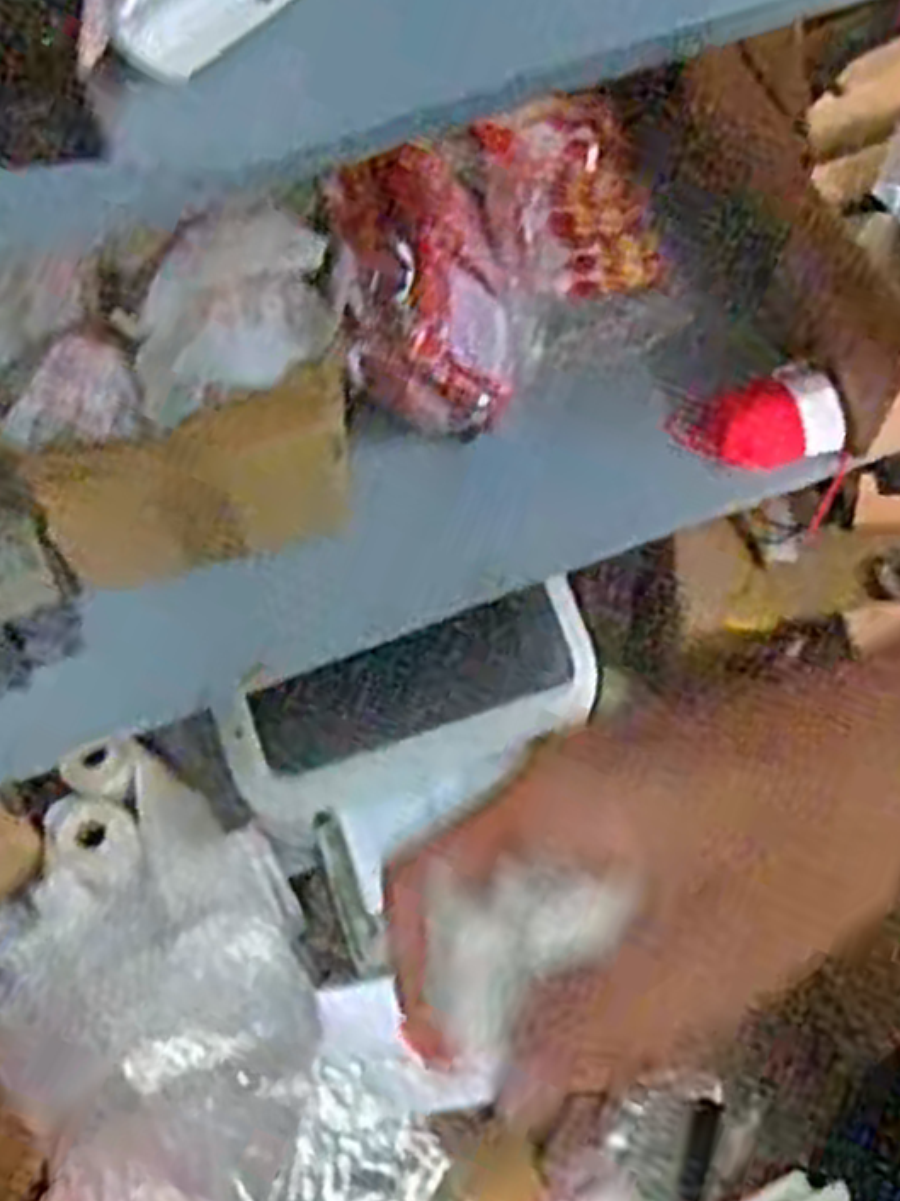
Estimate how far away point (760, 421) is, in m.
1.030
